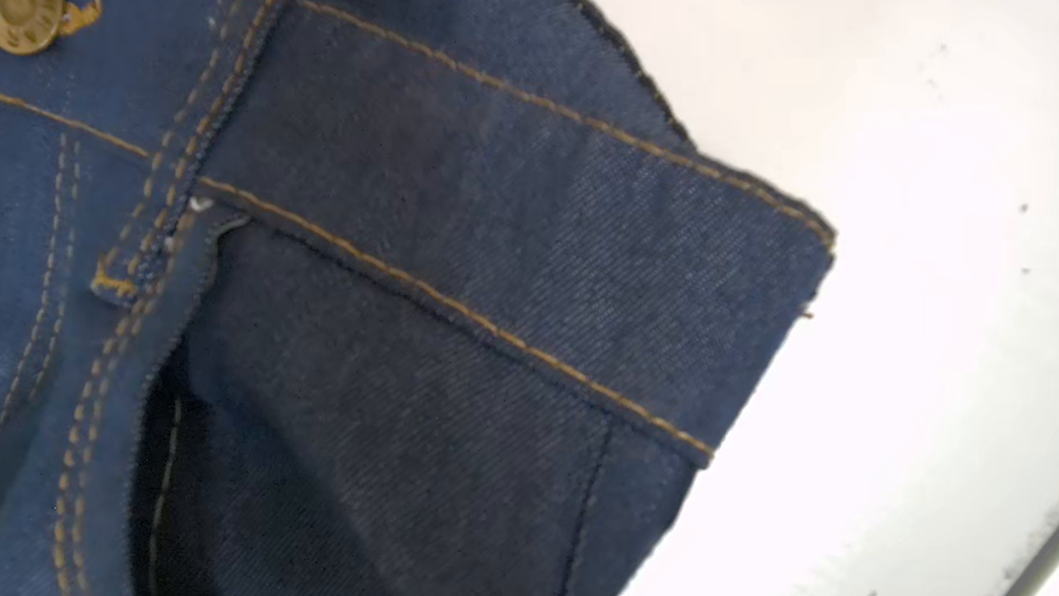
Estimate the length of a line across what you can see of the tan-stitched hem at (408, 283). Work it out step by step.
Real span: about 10.1 cm
Opposite edges: (218, 181), (712, 448)
Span in pixels = sqrt((712 - 218)^2 + (448 - 181)^2) = 562 px
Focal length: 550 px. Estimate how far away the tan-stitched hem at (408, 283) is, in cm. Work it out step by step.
Distance = focal length * real span / span in pixels = 550 * 10.1 / 562 = 9.9 cm
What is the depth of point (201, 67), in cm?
11.0
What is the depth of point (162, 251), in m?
0.107
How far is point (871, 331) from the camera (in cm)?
11.9
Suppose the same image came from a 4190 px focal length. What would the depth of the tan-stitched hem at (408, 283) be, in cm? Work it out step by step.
Distance = focal length * real span / span in pixels = 4190 * 10.1 / 562 = 75.3 cm
